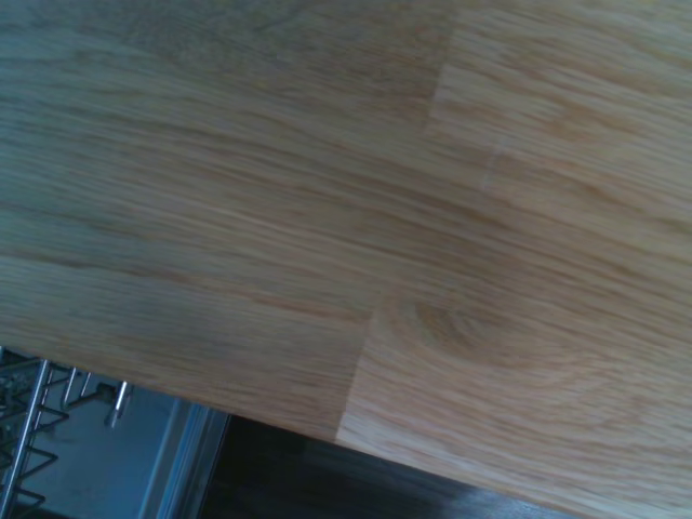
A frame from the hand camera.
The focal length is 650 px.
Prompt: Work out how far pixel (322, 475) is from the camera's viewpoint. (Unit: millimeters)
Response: 1068 millimeters

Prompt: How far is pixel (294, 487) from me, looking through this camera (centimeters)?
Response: 106.9 centimeters

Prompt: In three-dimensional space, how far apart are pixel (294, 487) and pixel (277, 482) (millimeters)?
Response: 29 millimeters

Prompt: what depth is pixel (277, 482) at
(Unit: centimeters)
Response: 106.9 centimeters

